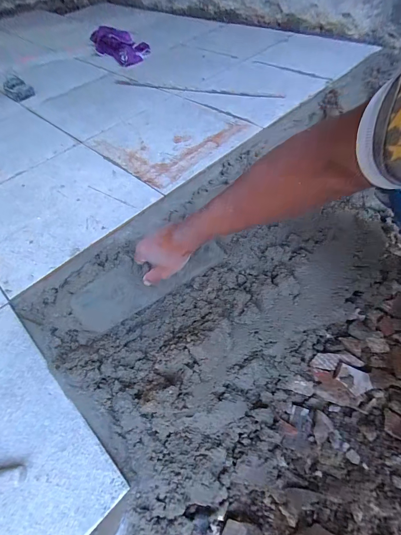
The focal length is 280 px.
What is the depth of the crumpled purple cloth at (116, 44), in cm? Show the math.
Edges: (92, 32), (144, 58)
Actual span: about 26.7 cm
Span in pixels = sqrt((144 - 92)^2 + (58 - 32)^2) = 58 px
Depth = focal length * actual span / span in pixels = 280 * 26.7 / 58 = 128.9 cm
